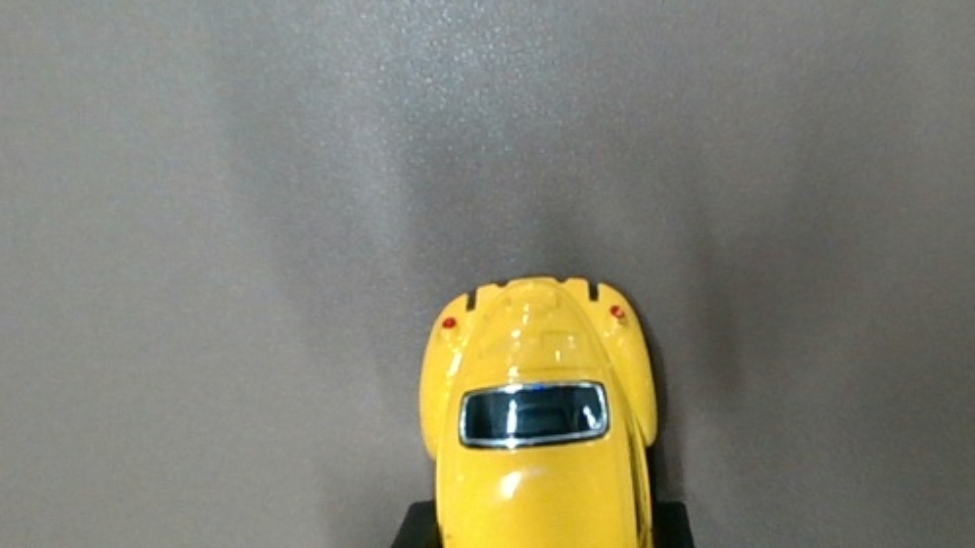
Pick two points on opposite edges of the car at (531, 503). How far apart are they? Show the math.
Real size ≈ 3.7 cm
Endpoints: (437, 505), (650, 501)
Size in the image = √((650 − 437)² + (505 − 501)²) = 213 px
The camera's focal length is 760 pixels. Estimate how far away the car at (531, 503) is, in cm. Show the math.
Distance from the camera = focal length × real size / size in the image = 760 × 3.7 / 213 = 13.2 cm
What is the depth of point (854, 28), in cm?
15.5
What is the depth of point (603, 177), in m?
0.159
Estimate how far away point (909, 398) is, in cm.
16.5
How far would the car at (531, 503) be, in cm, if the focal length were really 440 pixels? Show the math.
Distance from the camera = focal length × real size / size in the image = 440 × 3.7 / 213 = 7.6 cm
